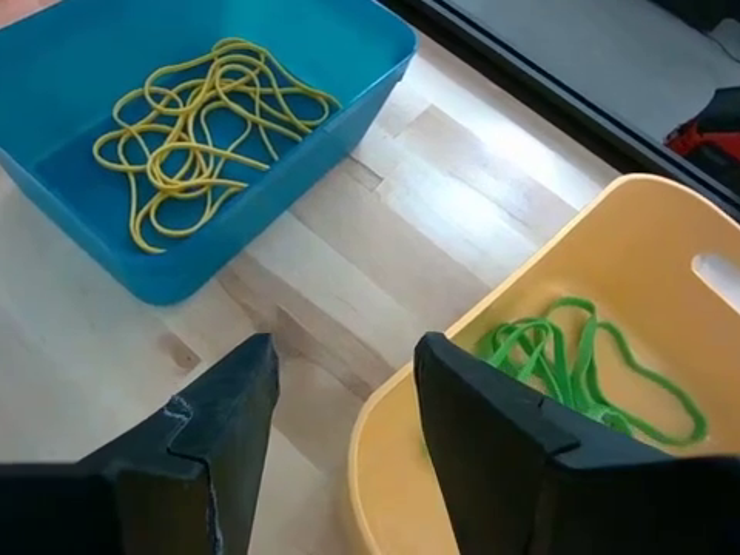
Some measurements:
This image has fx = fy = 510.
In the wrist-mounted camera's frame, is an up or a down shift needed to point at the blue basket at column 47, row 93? Up.
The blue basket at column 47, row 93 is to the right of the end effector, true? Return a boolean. False
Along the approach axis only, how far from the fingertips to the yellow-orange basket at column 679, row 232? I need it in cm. About 12 cm.
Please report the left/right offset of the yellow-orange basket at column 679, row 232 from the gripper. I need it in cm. 15 cm right.
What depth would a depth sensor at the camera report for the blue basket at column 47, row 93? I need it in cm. About 24 cm.
